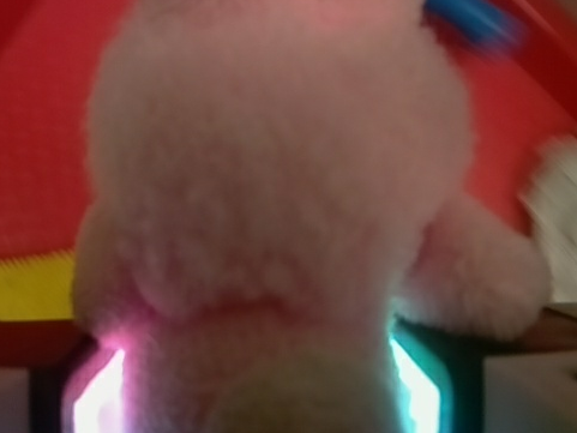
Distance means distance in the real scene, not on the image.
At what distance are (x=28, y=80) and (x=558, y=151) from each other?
0.234 meters

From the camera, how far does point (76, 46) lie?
0.145m

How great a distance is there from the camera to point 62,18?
5.60 inches

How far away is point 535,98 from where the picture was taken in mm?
182

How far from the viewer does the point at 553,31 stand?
176 mm

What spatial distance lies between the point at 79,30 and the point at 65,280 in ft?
0.338

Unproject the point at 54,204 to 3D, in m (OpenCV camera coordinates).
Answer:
(-0.097, -0.005, 0.153)

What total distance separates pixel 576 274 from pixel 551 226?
0.091ft

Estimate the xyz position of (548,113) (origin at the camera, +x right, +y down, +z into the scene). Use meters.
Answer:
(0.119, -0.047, 0.184)

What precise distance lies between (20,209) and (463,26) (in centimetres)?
20.1

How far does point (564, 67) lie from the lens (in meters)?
0.181

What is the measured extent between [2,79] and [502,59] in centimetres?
21.3

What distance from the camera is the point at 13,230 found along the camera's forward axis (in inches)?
5.95

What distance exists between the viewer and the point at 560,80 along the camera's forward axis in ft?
0.598

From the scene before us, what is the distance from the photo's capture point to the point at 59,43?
14.4 centimetres

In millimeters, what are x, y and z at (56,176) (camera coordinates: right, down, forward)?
(-95, -16, 152)

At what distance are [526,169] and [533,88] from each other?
3.7 cm

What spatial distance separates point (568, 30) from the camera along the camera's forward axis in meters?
0.179
